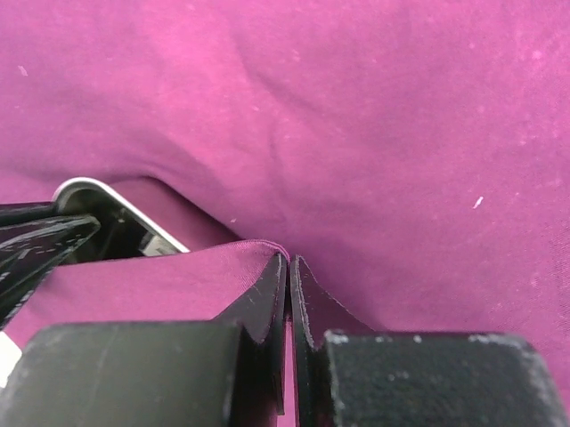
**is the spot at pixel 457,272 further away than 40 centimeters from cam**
No

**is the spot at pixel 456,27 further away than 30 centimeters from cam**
No

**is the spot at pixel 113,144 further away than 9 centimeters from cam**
Yes

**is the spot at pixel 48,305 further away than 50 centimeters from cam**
No

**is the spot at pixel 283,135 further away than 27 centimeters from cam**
No

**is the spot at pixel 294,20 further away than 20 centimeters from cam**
No

